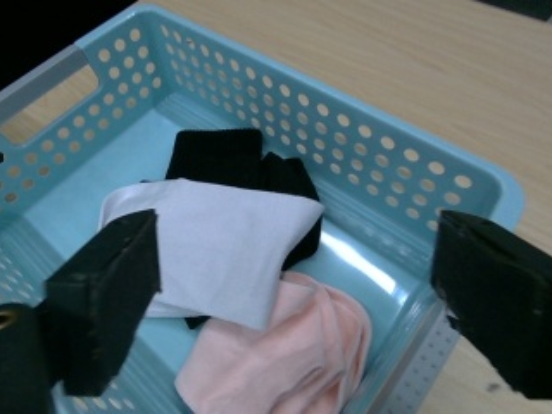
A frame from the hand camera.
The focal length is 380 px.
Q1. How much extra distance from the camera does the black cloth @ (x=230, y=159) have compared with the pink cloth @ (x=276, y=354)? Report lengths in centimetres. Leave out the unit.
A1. 6.9

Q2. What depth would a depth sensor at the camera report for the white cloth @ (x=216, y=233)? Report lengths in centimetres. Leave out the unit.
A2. 22.7

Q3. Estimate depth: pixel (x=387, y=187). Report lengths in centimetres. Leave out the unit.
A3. 24.3

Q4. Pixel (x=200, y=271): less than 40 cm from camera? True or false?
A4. True

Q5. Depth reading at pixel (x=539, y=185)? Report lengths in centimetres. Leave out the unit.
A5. 27.6

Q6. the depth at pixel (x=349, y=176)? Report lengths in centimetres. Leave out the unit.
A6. 26.1

